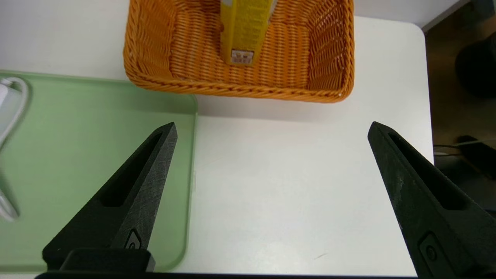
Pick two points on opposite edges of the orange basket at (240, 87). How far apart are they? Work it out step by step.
Real size ~ 29.8 cm
Edges: (123, 51), (353, 51)
Size in pixels = 353 - 123 = 230 px
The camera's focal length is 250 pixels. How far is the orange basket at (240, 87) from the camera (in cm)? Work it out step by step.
Depth = focal length * real size / size in pixels = 250 * 29.8 / 230 = 32.4 cm
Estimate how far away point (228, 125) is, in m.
0.40
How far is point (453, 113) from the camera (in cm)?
138.0
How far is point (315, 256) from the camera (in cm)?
37.8
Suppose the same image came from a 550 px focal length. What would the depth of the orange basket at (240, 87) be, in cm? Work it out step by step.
Depth = focal length * real size / size in pixels = 550 * 29.8 / 230 = 71.3 cm
